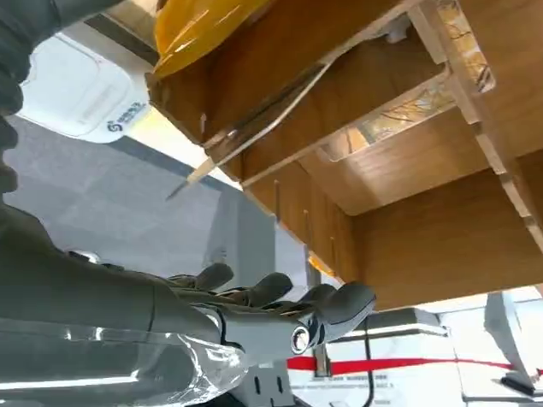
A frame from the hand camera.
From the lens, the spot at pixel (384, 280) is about 22.1 centimeters away.
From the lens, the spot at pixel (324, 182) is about 23.1 centimeters away.
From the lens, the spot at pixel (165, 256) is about 285.1 centimeters away.
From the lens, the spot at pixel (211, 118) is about 16.5 centimeters away.
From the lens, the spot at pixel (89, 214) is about 210.7 centimeters away.
